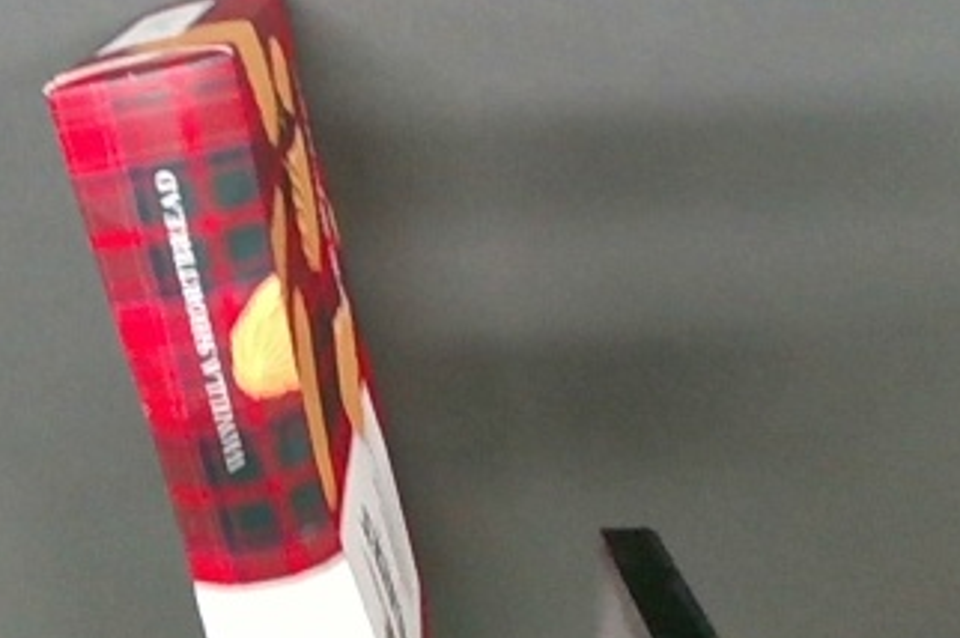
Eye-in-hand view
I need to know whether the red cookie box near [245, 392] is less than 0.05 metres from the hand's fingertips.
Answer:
No
